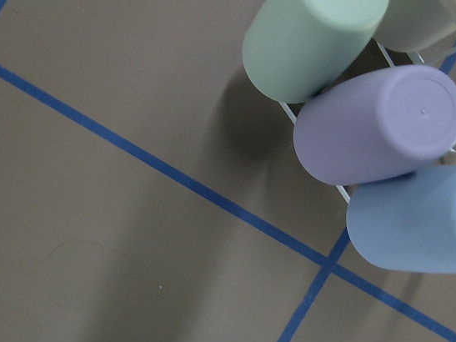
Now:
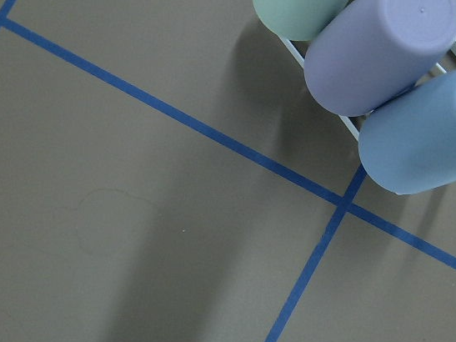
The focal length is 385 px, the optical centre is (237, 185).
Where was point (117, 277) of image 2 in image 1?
[90, 334]
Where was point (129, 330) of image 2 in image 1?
out of view
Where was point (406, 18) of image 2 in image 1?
[406, 119]
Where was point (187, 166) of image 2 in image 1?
[167, 219]
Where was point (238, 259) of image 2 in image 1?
[218, 319]
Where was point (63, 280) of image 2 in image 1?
[32, 336]
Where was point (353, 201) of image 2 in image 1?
[338, 262]
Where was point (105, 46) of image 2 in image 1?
[82, 86]
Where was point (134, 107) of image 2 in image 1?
[112, 154]
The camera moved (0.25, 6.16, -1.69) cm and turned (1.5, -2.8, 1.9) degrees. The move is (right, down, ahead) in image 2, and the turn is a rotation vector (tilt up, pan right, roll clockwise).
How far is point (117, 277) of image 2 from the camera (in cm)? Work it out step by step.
In image 1: (90, 334)
Lens distortion: small
Corrected for the turn = (90, 334) rotated by (-1.5, 2.8, -1.9) degrees = (115, 348)
Disparity in y = 348 - 277 = 71 px
Pixels from centre = 348 - 185 = 163 px
Depth = (focal length * move down - pixels from centre * move ahead) / disparity = (385 * 6.16 - 163 * (-1.69)) / 71 = (2371.6 - (-275.47)) / 71 = 2647.07 / 71 = 37.3 cm
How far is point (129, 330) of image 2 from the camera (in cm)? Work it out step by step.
In image 1: out of view, so can't triangulate
Estimated depth ≈ 36.9 cm
